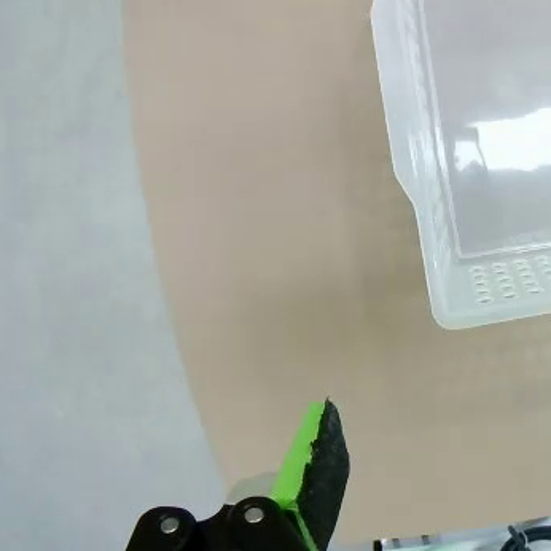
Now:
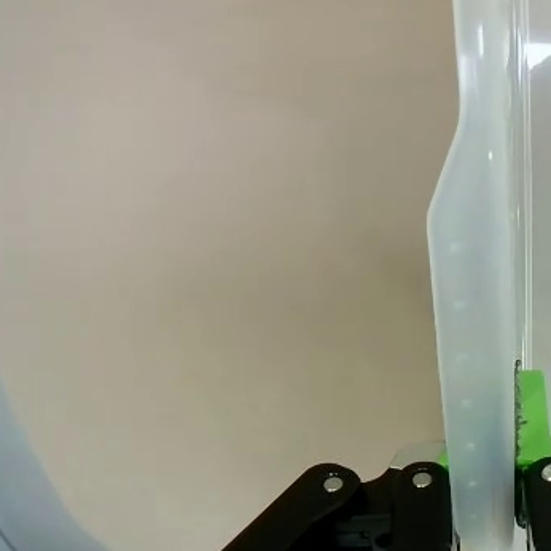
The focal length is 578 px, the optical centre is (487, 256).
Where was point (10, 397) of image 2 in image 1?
[200, 350]
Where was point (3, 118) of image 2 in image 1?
out of view
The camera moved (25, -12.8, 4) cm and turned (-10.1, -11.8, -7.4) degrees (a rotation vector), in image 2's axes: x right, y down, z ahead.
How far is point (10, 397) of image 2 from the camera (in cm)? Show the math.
Same point in image 1: (200, 350)
Lens distortion: too large to triangulate
Estimated depth ~ 31.9 cm
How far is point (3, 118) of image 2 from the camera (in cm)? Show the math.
Same point in image 1: out of view, so can't triangulate
Estimated depth ~ 22.9 cm
